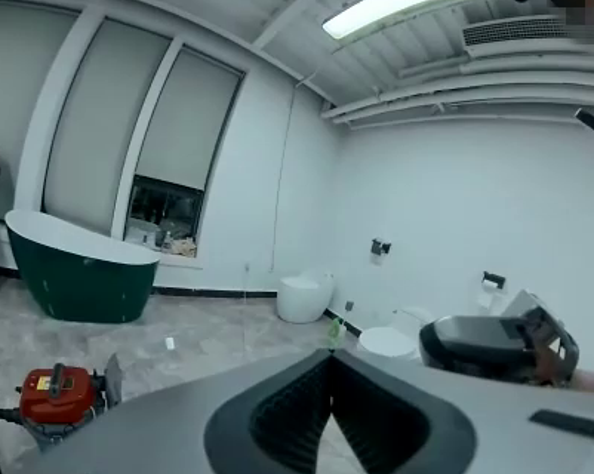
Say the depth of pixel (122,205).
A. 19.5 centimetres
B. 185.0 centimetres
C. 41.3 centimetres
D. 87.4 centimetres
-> B.
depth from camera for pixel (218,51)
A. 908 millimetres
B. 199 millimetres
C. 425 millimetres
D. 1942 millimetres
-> D.
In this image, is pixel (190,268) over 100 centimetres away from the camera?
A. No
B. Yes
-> B.
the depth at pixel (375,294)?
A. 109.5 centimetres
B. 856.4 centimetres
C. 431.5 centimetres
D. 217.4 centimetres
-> D.
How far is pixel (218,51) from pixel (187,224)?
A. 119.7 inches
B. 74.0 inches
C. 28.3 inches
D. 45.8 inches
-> B.
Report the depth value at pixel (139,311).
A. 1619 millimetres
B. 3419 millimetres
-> A.
